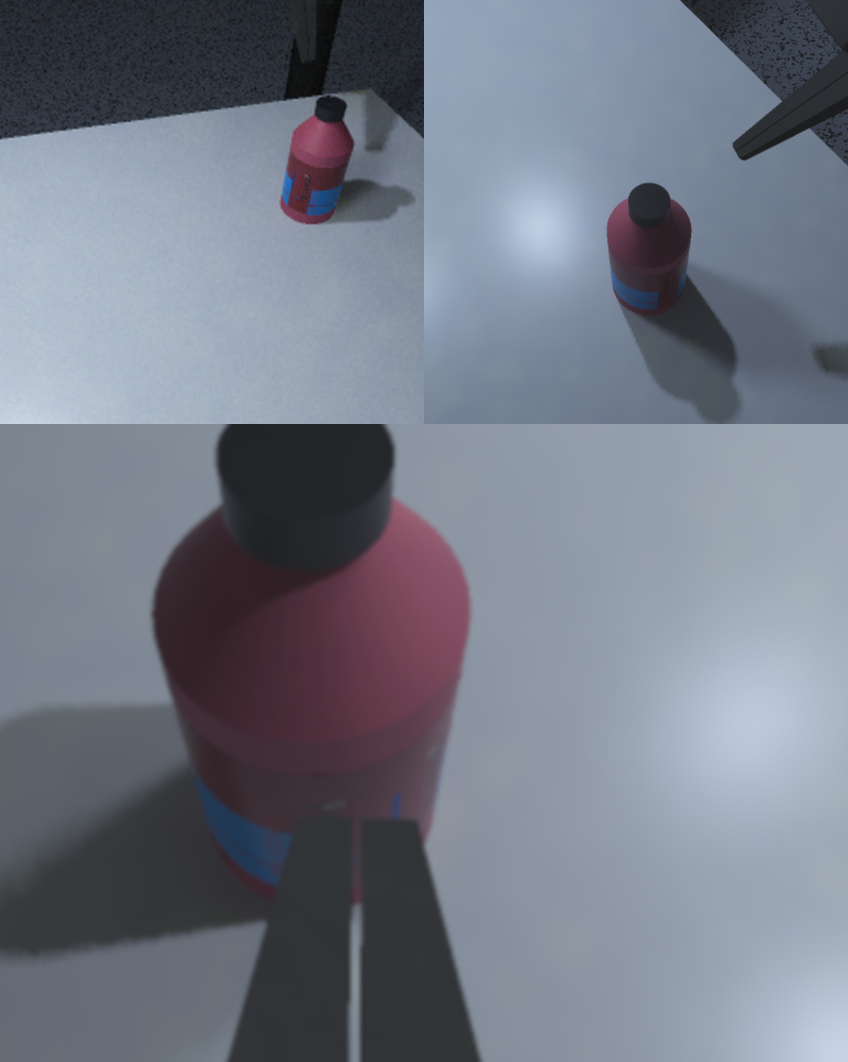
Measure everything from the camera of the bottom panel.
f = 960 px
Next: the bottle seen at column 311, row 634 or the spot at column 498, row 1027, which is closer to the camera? the bottle seen at column 311, row 634
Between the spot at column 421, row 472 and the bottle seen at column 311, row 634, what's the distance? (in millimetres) about 188 mm
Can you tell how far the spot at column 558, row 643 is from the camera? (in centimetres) about 30.8 cm
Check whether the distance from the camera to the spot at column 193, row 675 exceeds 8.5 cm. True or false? true
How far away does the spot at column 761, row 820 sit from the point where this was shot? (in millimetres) about 285 mm
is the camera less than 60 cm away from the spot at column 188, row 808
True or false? true
